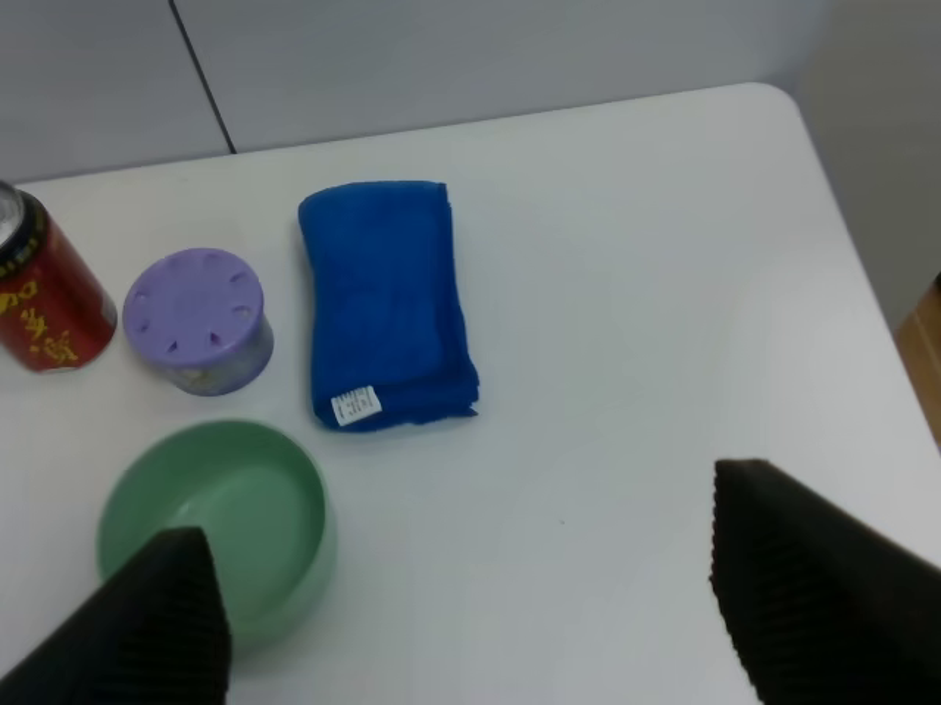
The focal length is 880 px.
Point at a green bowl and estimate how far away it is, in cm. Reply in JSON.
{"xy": [215, 523], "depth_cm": 49.3}
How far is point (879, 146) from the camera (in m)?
0.707
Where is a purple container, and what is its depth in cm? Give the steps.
Location: (196, 322)
Endpoints: (179, 252), (212, 395)
Size in the image = sqrt((212 - 179)^2 + (395 - 252)^2) = 147 px
True size: about 8.7 cm
Distance from the camera = focal length * true size / size in the image = 880 * 8.7 / 147 = 52.1 cm
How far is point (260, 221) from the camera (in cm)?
61.4
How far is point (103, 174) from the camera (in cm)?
64.5
